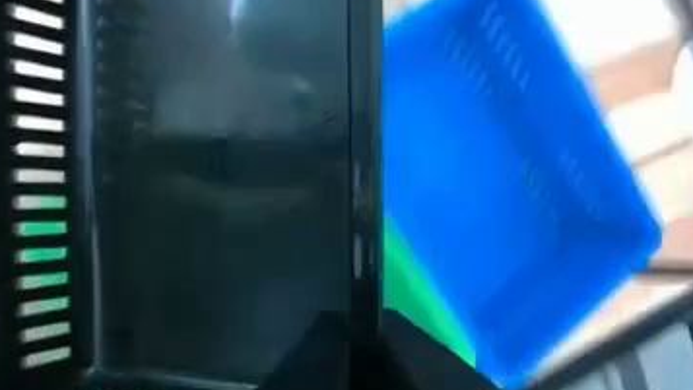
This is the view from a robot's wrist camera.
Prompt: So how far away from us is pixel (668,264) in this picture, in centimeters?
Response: Depth: 48.1 cm.

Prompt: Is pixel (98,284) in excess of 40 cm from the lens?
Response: Nope

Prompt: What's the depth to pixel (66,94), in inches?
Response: I'd estimate 6.3 in.

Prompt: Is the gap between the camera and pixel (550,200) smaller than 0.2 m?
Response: Nope

